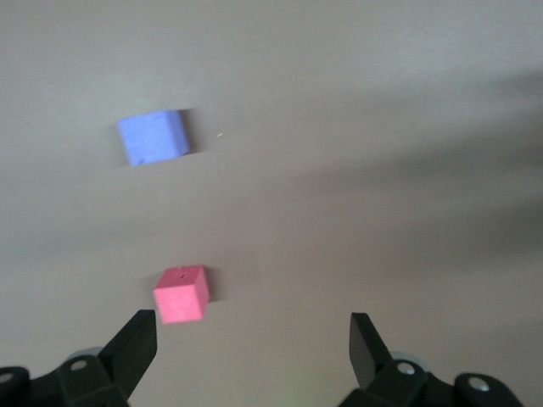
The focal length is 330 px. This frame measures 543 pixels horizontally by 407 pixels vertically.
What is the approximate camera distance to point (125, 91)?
0.44 meters

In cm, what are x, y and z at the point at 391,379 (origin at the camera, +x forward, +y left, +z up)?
(10.0, -3.6, -5.3)

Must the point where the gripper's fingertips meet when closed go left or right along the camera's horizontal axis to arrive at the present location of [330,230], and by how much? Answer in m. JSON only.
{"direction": "right", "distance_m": 0.097}

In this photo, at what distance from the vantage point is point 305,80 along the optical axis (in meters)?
0.44

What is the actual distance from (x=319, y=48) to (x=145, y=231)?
1.194 feet

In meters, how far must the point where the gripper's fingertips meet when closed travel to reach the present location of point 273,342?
0.44

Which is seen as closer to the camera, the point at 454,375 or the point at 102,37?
the point at 102,37

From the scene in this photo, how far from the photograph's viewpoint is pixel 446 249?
0.52 metres

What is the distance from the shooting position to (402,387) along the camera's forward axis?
96 mm

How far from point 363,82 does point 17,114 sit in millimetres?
476

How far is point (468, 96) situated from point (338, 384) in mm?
526

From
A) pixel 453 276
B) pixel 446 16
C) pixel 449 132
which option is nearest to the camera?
pixel 446 16

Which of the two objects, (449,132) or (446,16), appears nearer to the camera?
(446,16)

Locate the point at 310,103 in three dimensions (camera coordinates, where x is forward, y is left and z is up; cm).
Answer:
(44.9, -5.0, 14.3)

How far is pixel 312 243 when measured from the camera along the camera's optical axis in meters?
0.52

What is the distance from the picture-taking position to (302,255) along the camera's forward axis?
521mm

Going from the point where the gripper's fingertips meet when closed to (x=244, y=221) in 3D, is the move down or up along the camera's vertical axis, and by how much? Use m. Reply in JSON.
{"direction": "up", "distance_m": 0.040}

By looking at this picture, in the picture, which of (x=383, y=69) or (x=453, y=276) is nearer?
(x=383, y=69)

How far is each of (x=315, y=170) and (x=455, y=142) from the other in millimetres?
204

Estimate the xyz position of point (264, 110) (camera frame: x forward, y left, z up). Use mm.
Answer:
(452, 14, 133)

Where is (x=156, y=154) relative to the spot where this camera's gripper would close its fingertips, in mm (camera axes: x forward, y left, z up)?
(247, 137, 128)

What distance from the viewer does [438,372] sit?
1.958ft

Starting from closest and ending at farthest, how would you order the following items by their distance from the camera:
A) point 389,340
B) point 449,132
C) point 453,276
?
point 449,132 < point 453,276 < point 389,340

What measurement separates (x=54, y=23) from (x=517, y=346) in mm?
877

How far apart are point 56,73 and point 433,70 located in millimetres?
504

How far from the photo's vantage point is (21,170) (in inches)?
18.64

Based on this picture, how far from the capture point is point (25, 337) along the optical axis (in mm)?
564
